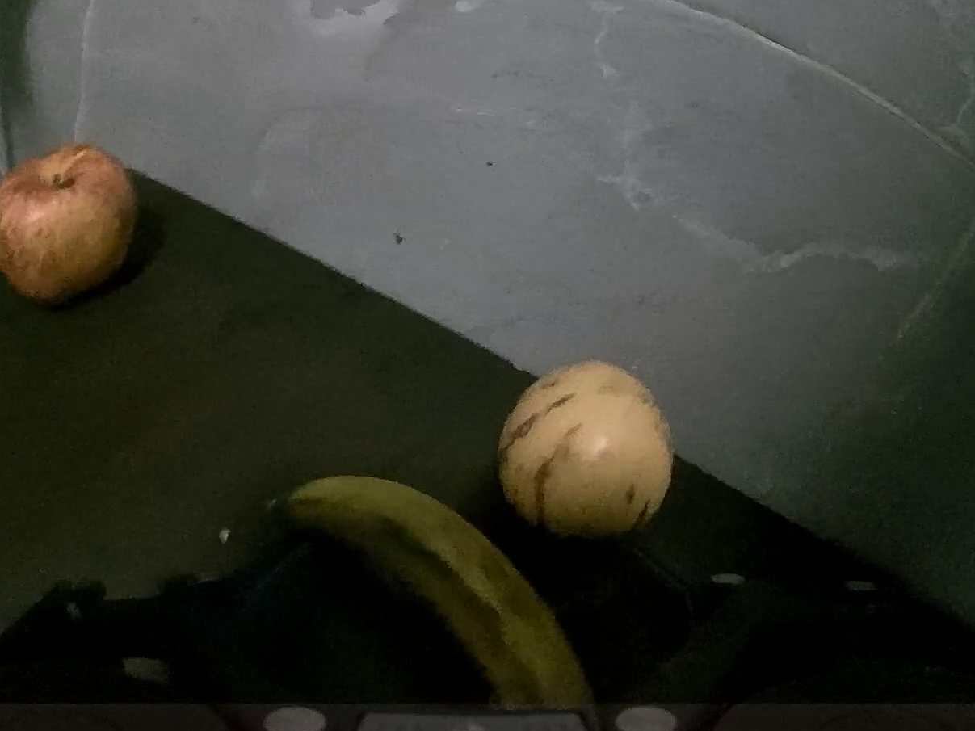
Using screen coordinates where y increases downward, is the dy needed to move a cursor from the brown round fruit at (x=62, y=214) to the banana positive or negative?
A: negative
B: positive
B

If a detector's box for the banana landed squarely on the brown round fruit at (x=62, y=214), is the box displaced to the right or left of where it belongs?
A: right
B: left
B

To keep the banana from colliding with the brown round fruit at (x=62, y=214), which sideways direction in the image should it not be moved, left or right?
A: left
B: right
A

